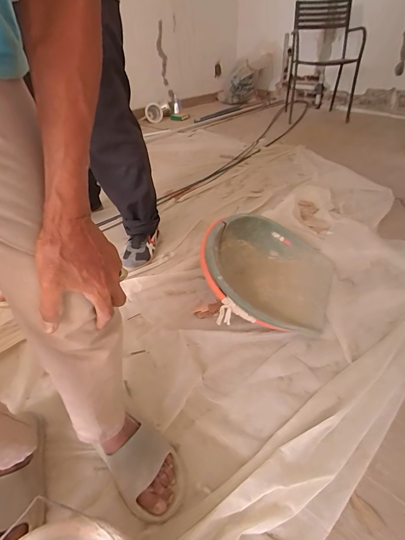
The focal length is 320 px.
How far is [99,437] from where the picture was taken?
579mm

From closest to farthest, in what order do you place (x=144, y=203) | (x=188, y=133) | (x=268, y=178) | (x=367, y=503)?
1. (x=367, y=503)
2. (x=144, y=203)
3. (x=268, y=178)
4. (x=188, y=133)

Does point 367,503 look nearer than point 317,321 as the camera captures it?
Yes

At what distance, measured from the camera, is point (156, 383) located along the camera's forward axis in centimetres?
77.4

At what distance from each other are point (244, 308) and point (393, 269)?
0.57m

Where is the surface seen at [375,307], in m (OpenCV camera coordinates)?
(0.534, 0.117, 0.974)

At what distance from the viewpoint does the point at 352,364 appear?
2.553ft

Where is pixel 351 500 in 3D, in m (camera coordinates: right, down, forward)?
(0.270, 0.417, 0.571)

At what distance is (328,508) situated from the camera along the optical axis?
54.5cm

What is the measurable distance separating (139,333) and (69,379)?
0.43m

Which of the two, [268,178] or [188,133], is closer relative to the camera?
[268,178]

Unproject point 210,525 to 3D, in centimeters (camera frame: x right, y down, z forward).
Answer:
(1.2, 40.9, 50.6)

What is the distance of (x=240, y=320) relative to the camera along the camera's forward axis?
0.92 m

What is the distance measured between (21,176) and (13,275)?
0.11 metres

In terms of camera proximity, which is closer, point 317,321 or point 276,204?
point 317,321

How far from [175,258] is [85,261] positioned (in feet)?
2.79

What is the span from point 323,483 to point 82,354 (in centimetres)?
48.9

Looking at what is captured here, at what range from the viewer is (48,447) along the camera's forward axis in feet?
2.15

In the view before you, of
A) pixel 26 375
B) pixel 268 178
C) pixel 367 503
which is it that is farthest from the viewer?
pixel 268 178

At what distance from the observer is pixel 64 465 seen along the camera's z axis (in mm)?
631

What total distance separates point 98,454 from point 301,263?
33.39 inches

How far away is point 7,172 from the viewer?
1.067 ft

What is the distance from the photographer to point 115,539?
0.40 m
